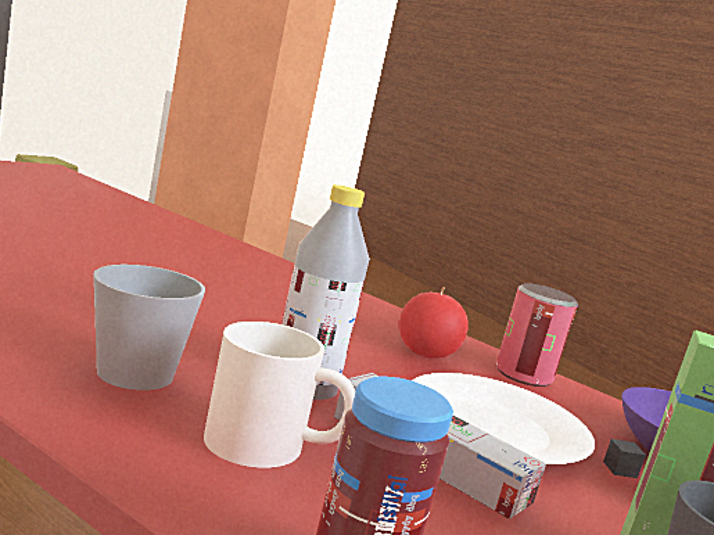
| depth at the jar near x=379, y=495 | 15.5 inches |
| depth reading for the point at x=114, y=462 | 20.6 inches |
| the point at x=469, y=344 depth value | 38.4 inches |
| camera-to-mug near x=268, y=395 distance | 21.3 inches |
| closest to lens, the point at x=366, y=498 or the point at x=277, y=201 | The point at x=366, y=498 |
| camera depth of the point at x=358, y=514 | 15.7 inches |
